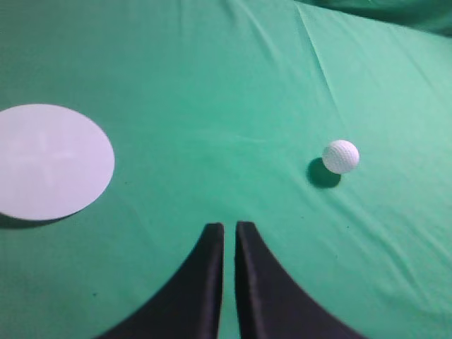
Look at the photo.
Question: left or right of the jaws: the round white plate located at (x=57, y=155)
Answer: left

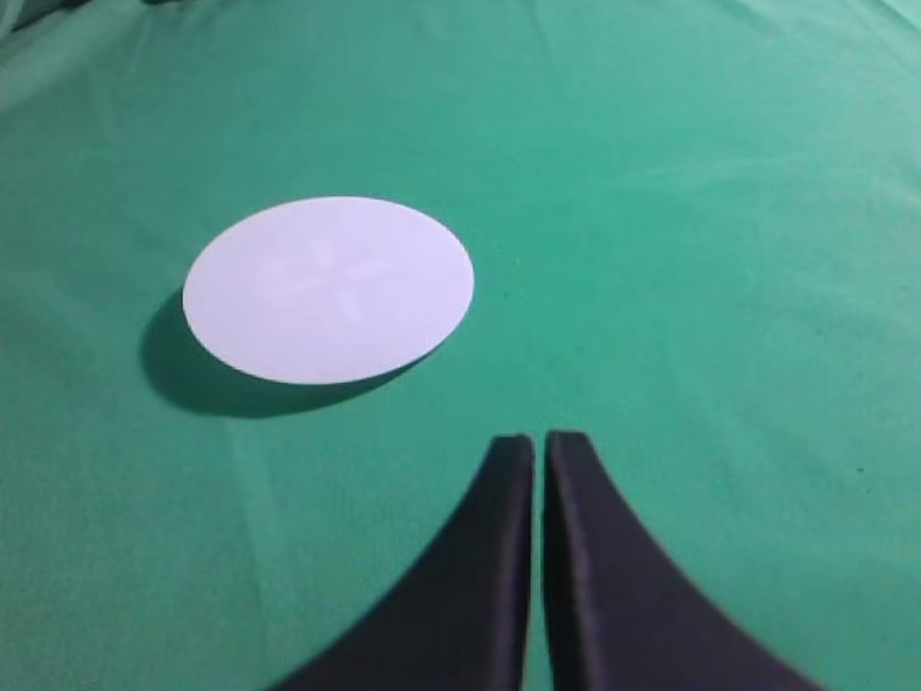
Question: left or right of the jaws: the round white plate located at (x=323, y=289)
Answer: left

